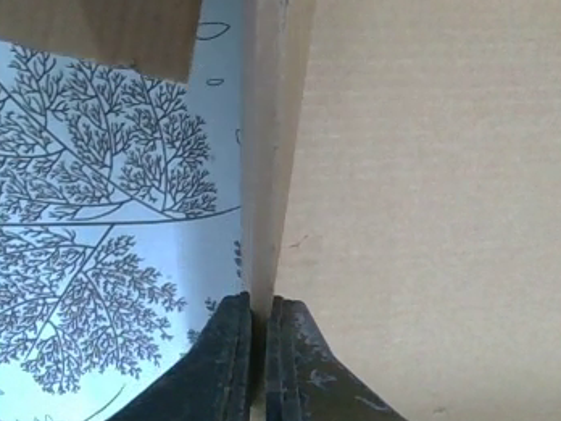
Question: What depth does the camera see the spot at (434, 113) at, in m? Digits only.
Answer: 0.192

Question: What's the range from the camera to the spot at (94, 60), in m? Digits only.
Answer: 0.154

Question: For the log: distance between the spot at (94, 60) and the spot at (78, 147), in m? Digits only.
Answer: 0.046

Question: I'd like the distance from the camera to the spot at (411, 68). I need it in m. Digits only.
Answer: 0.186

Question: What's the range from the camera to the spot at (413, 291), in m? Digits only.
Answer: 0.210

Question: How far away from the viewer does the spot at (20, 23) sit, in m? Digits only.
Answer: 0.151

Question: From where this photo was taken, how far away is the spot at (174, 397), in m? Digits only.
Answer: 0.088

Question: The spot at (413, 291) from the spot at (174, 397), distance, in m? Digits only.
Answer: 0.133

